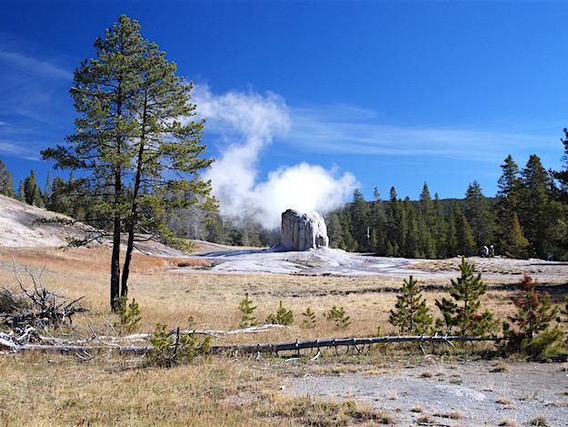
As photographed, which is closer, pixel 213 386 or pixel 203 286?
pixel 213 386

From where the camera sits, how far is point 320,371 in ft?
34.1

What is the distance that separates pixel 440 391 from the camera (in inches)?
330

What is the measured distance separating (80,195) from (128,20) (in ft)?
23.9

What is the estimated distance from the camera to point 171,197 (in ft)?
61.1

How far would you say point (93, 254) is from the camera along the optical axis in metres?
54.9

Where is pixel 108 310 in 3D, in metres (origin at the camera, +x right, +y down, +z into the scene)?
(-7.34, 4.03, 18.30)

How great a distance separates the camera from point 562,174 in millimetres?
27025

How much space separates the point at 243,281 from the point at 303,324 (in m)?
24.4

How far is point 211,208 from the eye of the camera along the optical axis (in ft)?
58.2

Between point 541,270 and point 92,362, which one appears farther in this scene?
point 541,270

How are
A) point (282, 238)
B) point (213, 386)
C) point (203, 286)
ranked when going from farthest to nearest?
point (282, 238)
point (203, 286)
point (213, 386)

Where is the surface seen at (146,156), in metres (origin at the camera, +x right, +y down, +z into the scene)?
(-5.58, -2.32, 17.79)

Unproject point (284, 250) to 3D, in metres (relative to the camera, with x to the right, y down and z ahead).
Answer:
(0.13, 5.72, 67.06)

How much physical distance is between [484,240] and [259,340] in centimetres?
7035

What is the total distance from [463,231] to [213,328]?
67178 millimetres

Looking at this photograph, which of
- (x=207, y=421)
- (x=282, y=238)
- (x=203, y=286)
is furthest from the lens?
(x=282, y=238)

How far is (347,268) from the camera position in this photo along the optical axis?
189 feet

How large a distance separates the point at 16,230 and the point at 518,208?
2815 inches

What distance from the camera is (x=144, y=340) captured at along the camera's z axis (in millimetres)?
13532

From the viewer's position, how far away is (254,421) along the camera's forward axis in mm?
6541

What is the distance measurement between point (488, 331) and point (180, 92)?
14338 millimetres

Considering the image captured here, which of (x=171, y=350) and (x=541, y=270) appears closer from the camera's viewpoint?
(x=171, y=350)
